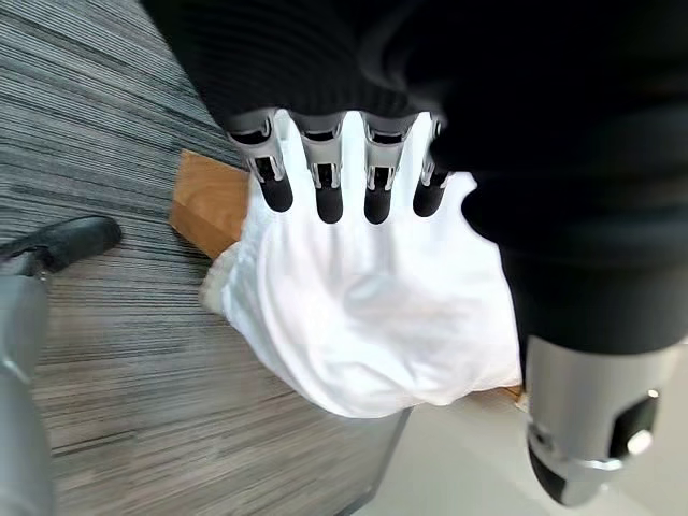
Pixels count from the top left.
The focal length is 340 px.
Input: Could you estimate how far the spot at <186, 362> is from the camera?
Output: 762 mm
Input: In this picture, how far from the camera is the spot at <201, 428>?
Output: 855 mm
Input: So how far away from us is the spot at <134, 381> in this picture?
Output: 700 mm
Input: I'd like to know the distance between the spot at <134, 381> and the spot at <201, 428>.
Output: 239 mm
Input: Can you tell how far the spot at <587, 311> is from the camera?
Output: 64 mm
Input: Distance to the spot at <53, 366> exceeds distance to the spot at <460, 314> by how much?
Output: 308 mm
